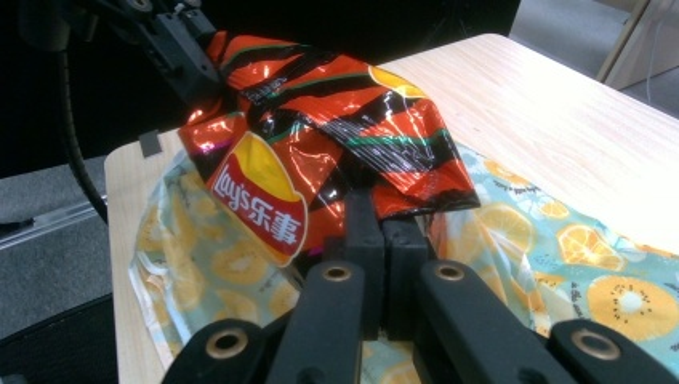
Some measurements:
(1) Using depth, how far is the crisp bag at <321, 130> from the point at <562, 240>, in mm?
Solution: That's roughly 245 mm.
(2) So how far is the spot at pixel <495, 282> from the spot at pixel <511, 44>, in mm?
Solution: Approximately 409 mm.
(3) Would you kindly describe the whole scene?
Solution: Black gripper jaws reach toward a shiny red, black and orange snack packet on a pale wooden surface. Beneath it lies a light blue material printed with orange and kiwi slices. Another black mechanical arm reaches in from the upper left, and grey flooring is visible in the background.
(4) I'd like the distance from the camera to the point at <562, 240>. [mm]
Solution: About 272 mm from the camera.
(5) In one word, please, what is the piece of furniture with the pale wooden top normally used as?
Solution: Table
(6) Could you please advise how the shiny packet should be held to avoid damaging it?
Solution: Grip it gently, without squeezing hard.
